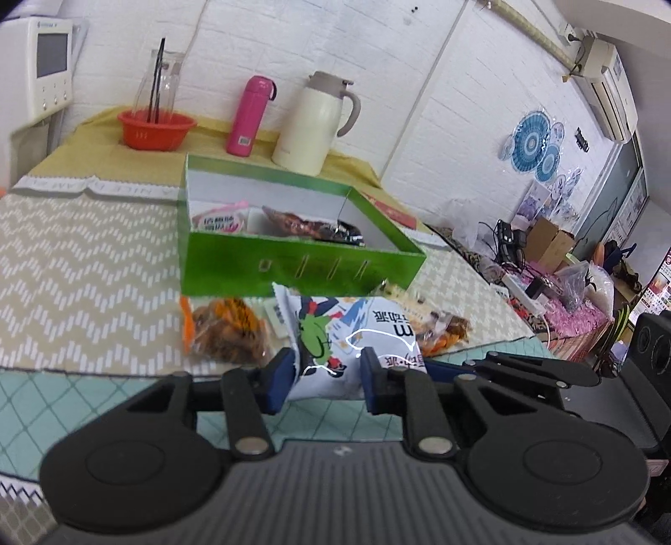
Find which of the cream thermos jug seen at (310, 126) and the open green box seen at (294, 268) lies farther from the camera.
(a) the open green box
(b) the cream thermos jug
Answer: (b) the cream thermos jug
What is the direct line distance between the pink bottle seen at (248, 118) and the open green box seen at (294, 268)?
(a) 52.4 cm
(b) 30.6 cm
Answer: (a) 52.4 cm
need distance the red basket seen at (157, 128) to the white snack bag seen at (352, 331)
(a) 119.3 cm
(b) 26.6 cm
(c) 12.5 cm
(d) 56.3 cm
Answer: (d) 56.3 cm
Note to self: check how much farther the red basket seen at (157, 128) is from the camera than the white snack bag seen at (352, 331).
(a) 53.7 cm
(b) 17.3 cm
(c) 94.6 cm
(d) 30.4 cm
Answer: (d) 30.4 cm
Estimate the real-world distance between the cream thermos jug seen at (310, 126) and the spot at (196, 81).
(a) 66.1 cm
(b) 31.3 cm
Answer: (b) 31.3 cm
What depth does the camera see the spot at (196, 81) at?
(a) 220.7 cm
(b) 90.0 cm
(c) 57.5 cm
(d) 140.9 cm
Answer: (c) 57.5 cm
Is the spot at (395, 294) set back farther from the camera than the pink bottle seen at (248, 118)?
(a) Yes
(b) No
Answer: (b) No
